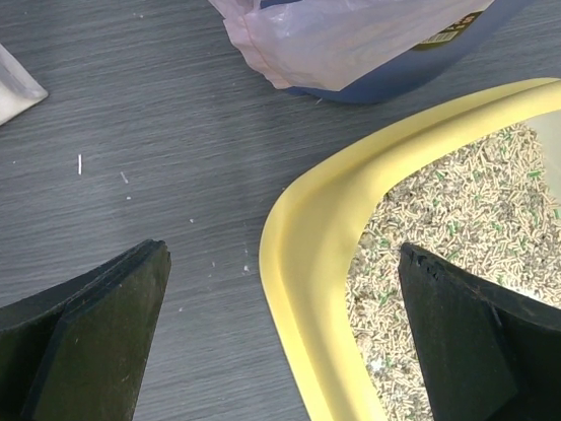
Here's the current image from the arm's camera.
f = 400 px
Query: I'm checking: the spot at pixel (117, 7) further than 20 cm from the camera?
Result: yes
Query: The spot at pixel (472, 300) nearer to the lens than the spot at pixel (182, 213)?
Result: yes
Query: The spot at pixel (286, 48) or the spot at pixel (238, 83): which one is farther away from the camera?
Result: the spot at pixel (238, 83)
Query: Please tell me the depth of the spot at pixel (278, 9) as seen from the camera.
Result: 12.7 cm
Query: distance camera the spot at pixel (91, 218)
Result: 33.1 cm
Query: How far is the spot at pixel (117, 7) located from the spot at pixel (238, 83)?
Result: 12.7 cm
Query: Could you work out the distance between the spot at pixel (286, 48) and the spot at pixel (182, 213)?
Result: 22.2 cm
